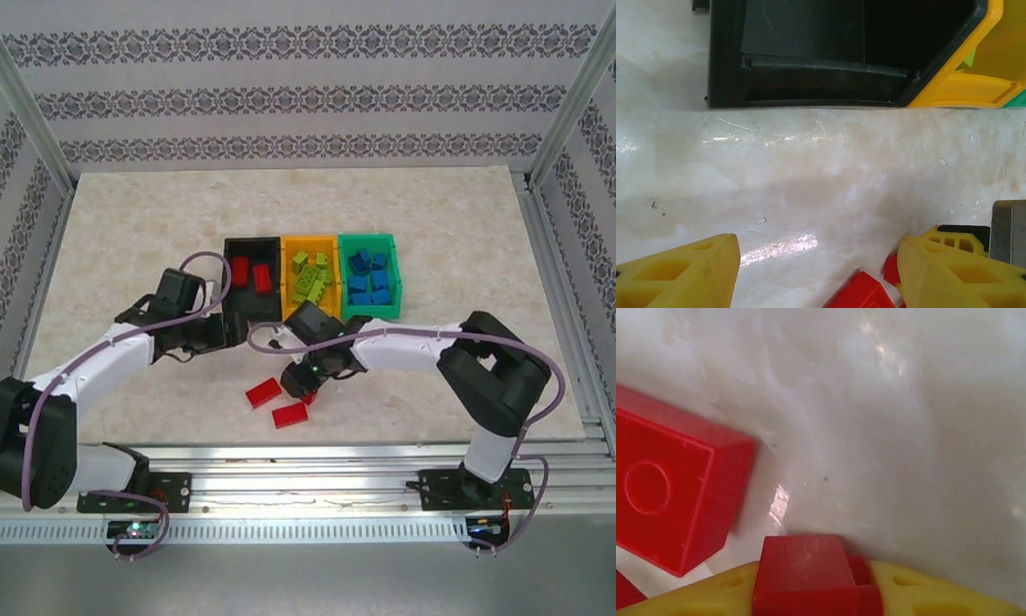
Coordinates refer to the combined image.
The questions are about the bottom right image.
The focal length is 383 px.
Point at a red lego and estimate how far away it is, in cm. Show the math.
Pixel: (808, 588)
Endpoints: (753, 599), (880, 599)
Span in the image = 880 - 753 = 127 px
Actual span ≈ 2.4 cm
Depth = focal length × actual span / span in the image = 383 × 2.4 / 127 = 7.2 cm
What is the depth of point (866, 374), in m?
0.094
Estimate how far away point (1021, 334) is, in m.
0.084
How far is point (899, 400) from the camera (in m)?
0.092
